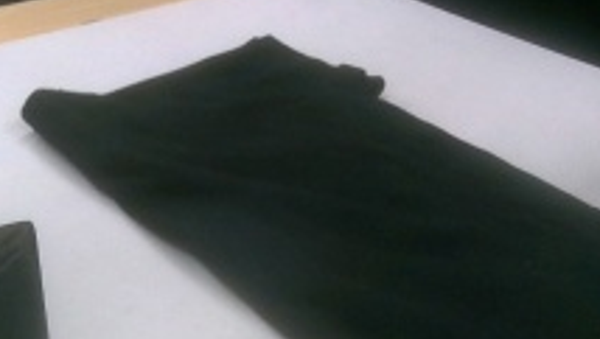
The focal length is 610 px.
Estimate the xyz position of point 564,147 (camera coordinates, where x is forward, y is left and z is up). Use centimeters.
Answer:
(38.7, -16.3, 1.3)

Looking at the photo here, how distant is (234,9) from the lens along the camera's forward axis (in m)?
0.490

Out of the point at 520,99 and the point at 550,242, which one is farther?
the point at 520,99

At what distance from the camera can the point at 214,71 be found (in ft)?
1.203

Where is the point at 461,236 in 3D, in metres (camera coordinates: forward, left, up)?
(0.282, -0.073, -0.031)

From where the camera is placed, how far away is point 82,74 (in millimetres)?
365

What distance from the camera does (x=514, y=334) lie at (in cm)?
24.0

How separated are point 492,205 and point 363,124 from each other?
8.3cm

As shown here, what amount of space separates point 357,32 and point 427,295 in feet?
0.954

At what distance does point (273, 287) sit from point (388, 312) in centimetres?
4.6

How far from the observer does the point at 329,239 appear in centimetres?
26.4

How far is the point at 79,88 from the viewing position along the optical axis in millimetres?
352

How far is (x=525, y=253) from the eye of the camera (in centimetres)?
28.1

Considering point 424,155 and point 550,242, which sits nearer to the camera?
point 550,242

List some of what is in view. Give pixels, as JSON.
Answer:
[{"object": "dark band", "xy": [340, 208]}]

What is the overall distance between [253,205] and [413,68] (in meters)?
0.226

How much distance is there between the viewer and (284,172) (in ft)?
0.977

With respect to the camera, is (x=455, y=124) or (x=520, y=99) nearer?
(x=455, y=124)
